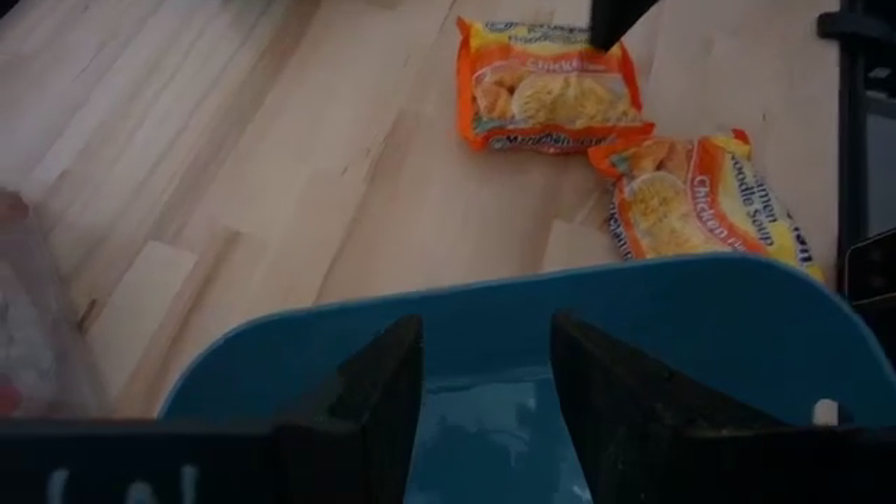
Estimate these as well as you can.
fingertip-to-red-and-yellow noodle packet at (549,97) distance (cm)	26.7
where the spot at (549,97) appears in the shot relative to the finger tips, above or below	above
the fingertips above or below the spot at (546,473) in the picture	above
